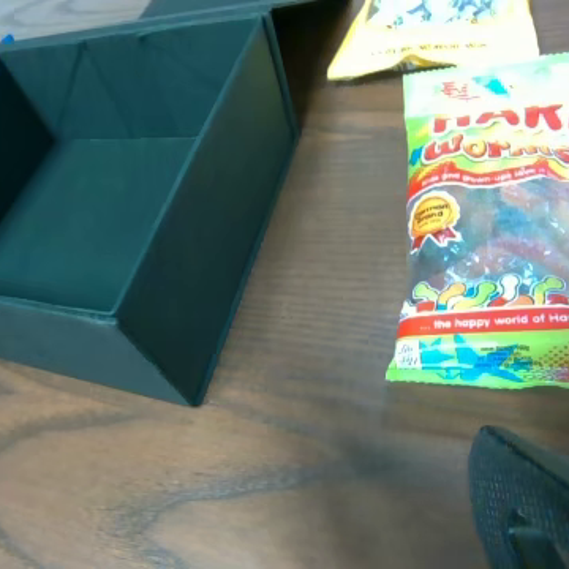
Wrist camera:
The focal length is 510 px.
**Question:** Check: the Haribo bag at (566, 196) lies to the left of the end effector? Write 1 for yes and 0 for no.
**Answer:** 0

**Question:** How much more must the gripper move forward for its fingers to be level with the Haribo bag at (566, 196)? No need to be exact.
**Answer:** 14 centimetres.

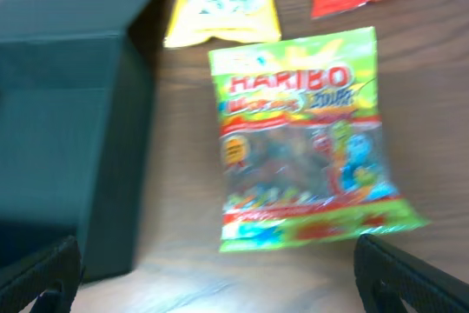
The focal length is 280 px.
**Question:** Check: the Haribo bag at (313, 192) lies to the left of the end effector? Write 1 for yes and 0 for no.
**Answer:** 0

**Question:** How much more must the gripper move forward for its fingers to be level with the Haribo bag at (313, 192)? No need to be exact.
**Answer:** 12 centimetres.

